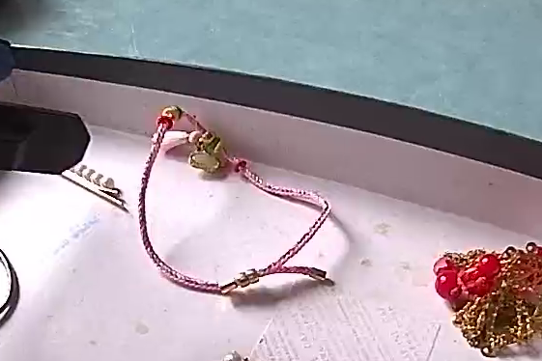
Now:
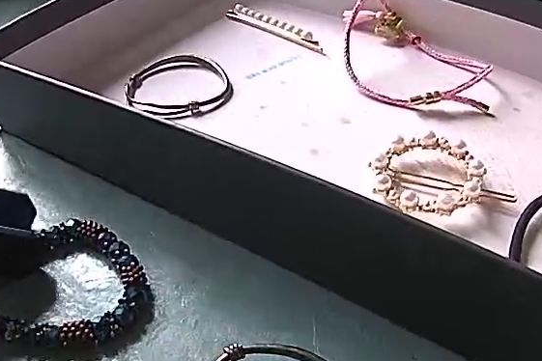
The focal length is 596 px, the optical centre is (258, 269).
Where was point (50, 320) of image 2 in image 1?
out of view
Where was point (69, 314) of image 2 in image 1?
out of view
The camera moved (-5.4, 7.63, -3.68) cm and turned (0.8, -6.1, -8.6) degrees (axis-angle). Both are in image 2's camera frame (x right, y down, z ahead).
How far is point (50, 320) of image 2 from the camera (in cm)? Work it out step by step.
Match in image 1: out of view, so can't triangulate
Estimated depth ≈ 17.3 cm
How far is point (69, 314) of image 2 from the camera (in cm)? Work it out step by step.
Match in image 1: out of view, so can't triangulate
Estimated depth ≈ 17.5 cm
